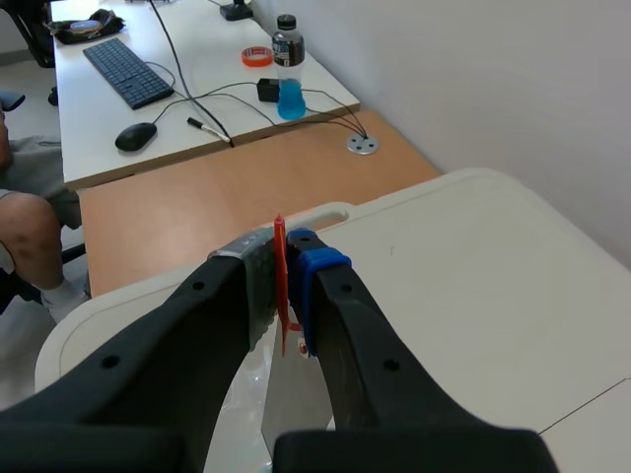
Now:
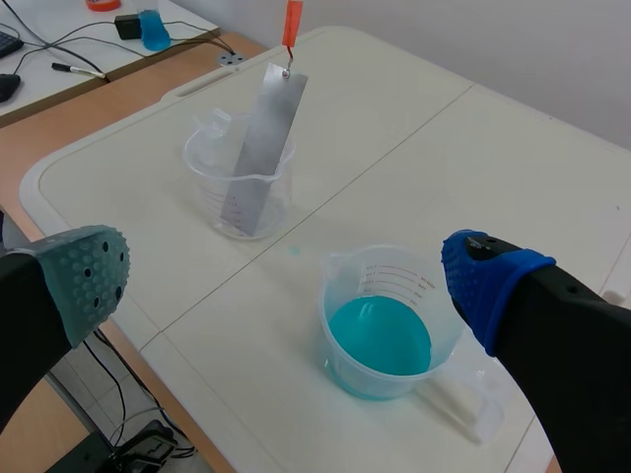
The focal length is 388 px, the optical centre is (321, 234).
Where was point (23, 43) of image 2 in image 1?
[173, 92]
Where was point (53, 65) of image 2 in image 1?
[189, 120]
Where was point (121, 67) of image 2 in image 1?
[249, 132]
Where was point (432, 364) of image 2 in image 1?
out of view
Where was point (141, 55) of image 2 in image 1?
[272, 123]
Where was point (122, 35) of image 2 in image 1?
[261, 98]
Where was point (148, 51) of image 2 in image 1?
[280, 119]
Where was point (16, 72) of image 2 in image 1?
[155, 121]
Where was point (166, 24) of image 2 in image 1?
[306, 91]
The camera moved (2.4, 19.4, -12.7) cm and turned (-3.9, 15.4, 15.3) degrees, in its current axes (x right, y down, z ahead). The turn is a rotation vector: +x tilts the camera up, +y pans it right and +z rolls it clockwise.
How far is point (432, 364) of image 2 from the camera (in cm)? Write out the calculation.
In image 1: out of view, so can't triangulate
Depth ≈ 28.1 cm
